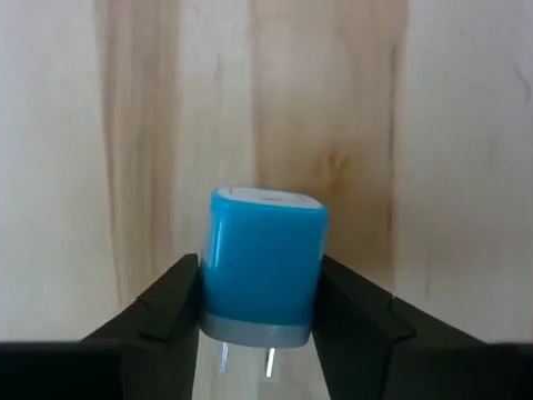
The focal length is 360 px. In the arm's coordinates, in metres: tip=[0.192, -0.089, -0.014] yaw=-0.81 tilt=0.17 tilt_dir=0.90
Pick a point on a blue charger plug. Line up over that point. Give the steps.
Blue charger plug: at (261, 261)
Going straight down, the gripper lands at: (256, 266)
Error right in the picture: about -0.001 m
Error up in the picture: about 0.012 m
Picture right, in the arm's axes = (cos(yaw), sin(yaw)) = (cos(-0.81), sin(-0.81)) = (0.689, -0.724)
Picture up, in the arm's axes = (-sin(yaw), cos(yaw)) = (0.724, 0.689)
Move = error right * picture right + error up * picture up = -0.001 * (0.689, -0.724) + 0.012 * (0.724, 0.689) = (0.008, 0.009) m
New position = tip + move = (0.192, -0.089) + (0.008, 0.009) = (0.200, -0.080) m
Length of the move = sqrt(0.008^2 + 0.009^2) = 0.012 m
Lined up to begin with (within 0.02 m)? 0.012 < 0.02, so yes
